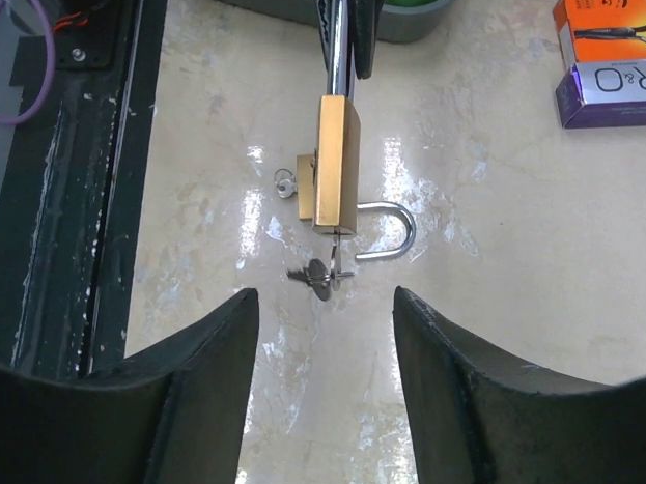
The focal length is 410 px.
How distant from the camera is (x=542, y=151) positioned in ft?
1.327

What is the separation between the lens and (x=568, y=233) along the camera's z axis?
38.1cm

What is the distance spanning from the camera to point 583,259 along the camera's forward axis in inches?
14.71

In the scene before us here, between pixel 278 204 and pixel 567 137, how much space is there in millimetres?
300

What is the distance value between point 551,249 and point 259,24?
39.6 centimetres

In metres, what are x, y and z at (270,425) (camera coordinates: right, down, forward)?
(-0.047, 0.162, 0.357)

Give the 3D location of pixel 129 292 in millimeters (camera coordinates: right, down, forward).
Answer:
(-192, 50, 404)

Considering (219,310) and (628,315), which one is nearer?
(219,310)

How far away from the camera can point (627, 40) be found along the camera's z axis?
15.92 inches

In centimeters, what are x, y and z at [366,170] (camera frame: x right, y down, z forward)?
(4.4, -7.2, 41.3)

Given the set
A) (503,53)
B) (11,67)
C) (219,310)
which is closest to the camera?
(219,310)

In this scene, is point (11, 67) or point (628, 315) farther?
point (11, 67)

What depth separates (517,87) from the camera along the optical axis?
42.5cm

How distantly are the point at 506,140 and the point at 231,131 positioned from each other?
285 mm

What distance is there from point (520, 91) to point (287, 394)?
0.384 metres

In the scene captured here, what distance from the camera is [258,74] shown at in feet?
1.485

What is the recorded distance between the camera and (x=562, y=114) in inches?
16.01

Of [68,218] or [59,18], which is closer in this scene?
[68,218]

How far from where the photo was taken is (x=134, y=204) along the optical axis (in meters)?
0.427

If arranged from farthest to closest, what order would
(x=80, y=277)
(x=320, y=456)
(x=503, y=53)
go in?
(x=503, y=53) → (x=80, y=277) → (x=320, y=456)

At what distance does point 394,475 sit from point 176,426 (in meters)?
0.326

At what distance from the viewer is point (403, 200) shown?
402 mm

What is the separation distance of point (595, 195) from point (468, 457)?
0.408 meters
